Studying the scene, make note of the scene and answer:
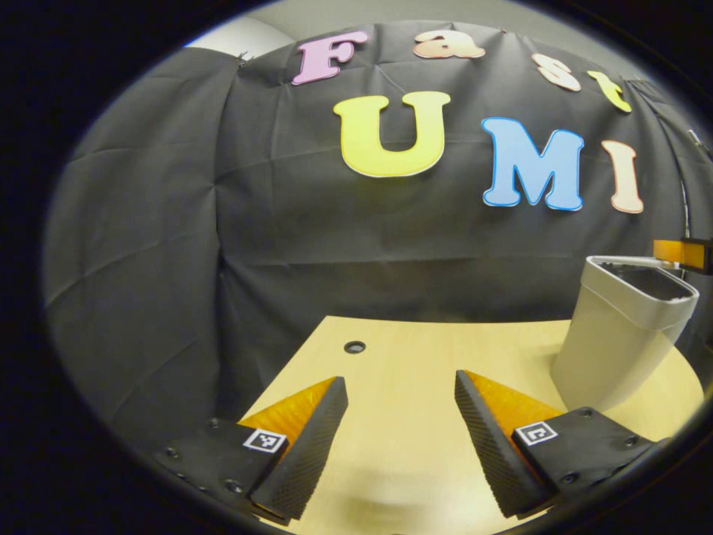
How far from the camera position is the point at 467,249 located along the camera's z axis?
680 millimetres

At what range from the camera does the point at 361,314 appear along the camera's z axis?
84.5 centimetres

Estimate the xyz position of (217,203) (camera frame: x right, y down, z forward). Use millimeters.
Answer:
(-623, -316, 884)

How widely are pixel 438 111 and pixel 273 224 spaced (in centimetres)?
71.8

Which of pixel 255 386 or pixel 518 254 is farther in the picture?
pixel 255 386

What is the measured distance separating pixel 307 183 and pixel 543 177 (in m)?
0.791

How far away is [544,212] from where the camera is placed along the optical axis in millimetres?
571

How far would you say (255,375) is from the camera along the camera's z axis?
1.069 meters

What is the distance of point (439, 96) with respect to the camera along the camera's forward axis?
0.546m

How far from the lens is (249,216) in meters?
0.852

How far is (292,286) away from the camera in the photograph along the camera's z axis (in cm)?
88.4

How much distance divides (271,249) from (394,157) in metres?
0.569

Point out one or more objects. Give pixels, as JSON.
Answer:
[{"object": "wooden desk", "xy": [402, 371]}, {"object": "desktop bin", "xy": [618, 334]}]

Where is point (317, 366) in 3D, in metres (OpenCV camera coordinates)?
(-0.114, 0.302, 0.590)

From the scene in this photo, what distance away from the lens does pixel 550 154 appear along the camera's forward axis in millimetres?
503

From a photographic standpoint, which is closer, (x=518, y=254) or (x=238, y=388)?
(x=518, y=254)

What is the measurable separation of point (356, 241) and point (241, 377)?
3.174ft
